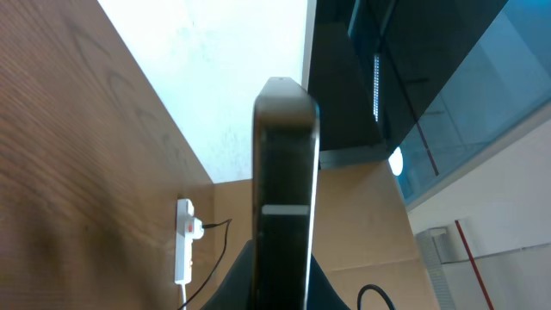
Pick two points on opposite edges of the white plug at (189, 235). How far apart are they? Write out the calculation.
Actual size ≈ 20.1 cm
Opposite edges: (188, 283), (190, 201)
Size in pixels = √((190 − 188)² + (283 − 201)²) = 82 px
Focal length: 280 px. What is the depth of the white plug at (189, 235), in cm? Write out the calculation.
Distance from the camera = focal length × actual size ÷ size in pixels = 280 × 20.1 ÷ 82 = 68.6 cm
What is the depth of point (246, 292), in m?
0.062
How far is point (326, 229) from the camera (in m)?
1.102
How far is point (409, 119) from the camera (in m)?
1.061
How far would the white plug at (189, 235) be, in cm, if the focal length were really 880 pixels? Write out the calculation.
Distance from the camera = focal length × actual size ÷ size in pixels = 880 × 20.1 ÷ 82 = 215.7 cm
